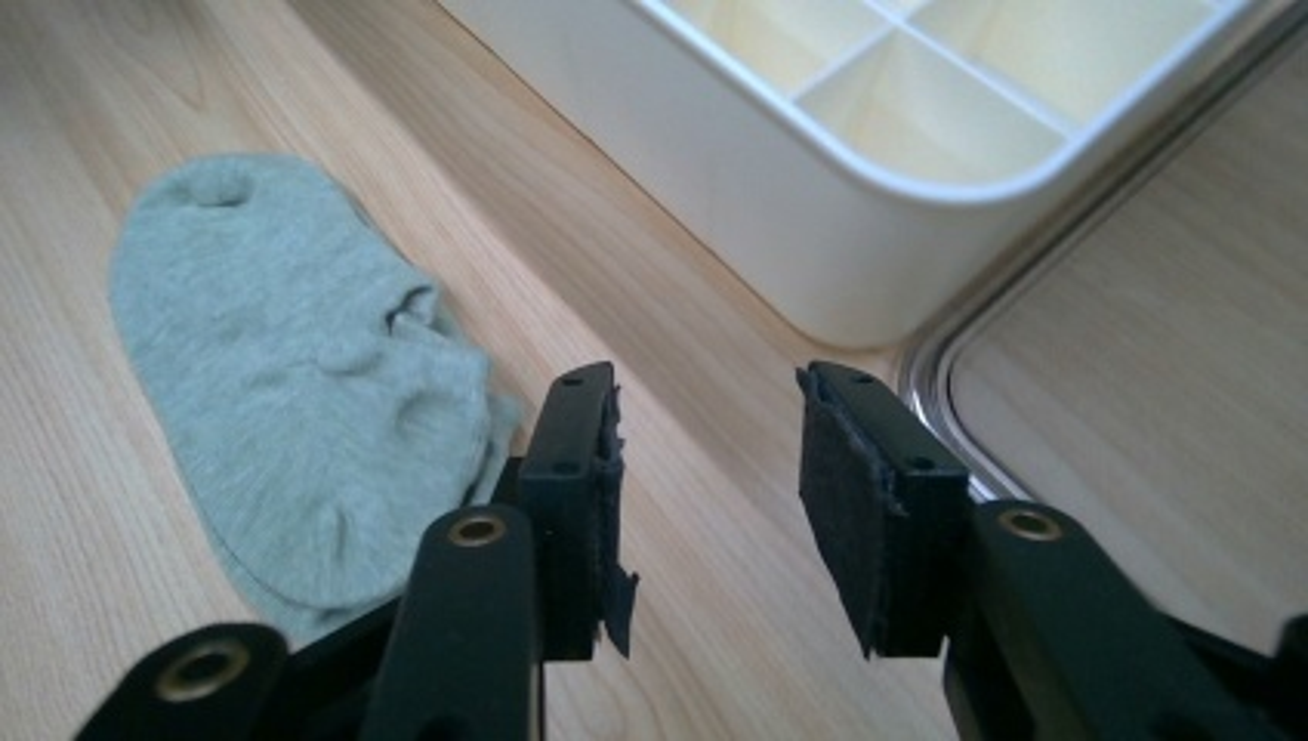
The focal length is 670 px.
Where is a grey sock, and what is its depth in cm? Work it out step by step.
Position in the image: (310, 368)
Endpoints: (173, 448), (437, 289)
Apparent span = sqrt((437 - 173)^2 + (448 - 289)^2) = 308 px
True span ≈ 8.1 cm
Depth = focal length * true span / apparent span = 670 * 8.1 / 308 = 17.6 cm
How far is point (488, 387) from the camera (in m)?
0.187
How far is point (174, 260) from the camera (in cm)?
19.2
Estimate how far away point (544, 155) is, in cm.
22.1
